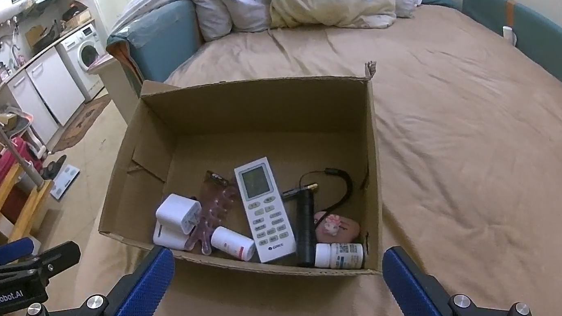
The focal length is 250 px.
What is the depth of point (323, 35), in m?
0.771
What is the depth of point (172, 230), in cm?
28.8
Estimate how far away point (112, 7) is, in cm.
208.1
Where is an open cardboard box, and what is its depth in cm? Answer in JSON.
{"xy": [373, 147], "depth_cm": 20.1}
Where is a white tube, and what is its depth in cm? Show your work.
Pixel: (233, 242)
Opposite edges: (212, 234), (254, 252)
Size in pixels = sqrt((254 - 212)^2 + (252 - 234)^2) = 46 px
True size ≈ 5.1 cm
Depth = focal length * true size / size in pixels = 250 * 5.1 / 46 = 27.7 cm
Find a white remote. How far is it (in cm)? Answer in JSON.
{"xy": [266, 210], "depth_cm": 27.6}
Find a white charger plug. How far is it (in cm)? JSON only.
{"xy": [176, 214], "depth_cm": 26.8}
